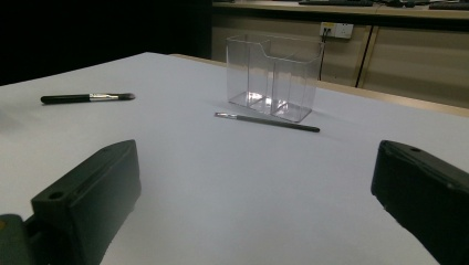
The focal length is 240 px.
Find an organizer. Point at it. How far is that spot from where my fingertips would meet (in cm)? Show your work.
Where the fingertips would meet: pixel (253, 146), depth ≈ 11.2 cm
Organizer: pixel (272, 63), depth ≈ 31.4 cm
Forward = object depth − fingertip depth = 31.4 − 11.2 = 20.2 cm
Right of the fingertips ≈ 4.2 cm
Down from the fingertips ≈ -9.6 cm
Straight-line distance = √(forward² + right² + down²) = √(20.2² + 4.2² + (-9.6)²) = 22.8 cm
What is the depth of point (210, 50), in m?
1.447
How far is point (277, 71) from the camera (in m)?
0.314
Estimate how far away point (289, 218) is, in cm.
19.9
